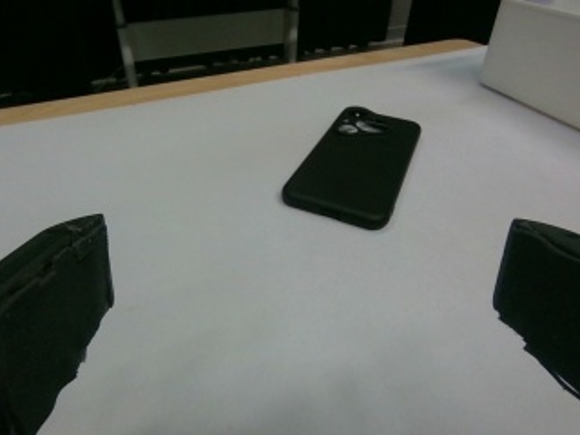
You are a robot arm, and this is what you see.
**Where along the depth axis is point <347, 231>, counting from the camera? I need it in millimetres.**
~266 millimeters

**For this image, determine the depth of point <6, 87>. I need it in millimetres.**
~1615 millimeters

**In three-dimensional space, how far apart are point <6, 87> and point <475, 142>? I need it in millimetres.**
~1931 millimeters

**How far does the camera sit from point <131, 278>? I need it in millimetres.**
~222 millimeters

**delta depth point <475, 142> vs point <182, 225>? I need it in millimetres.**
~113 millimeters

**What depth would a depth sensor at the camera report for point <122, 185>? I need it in millimetres.**
~291 millimeters

**How much is the distance from point <122, 185> to point <124, 245>? I need it in millimetres.**
~68 millimeters

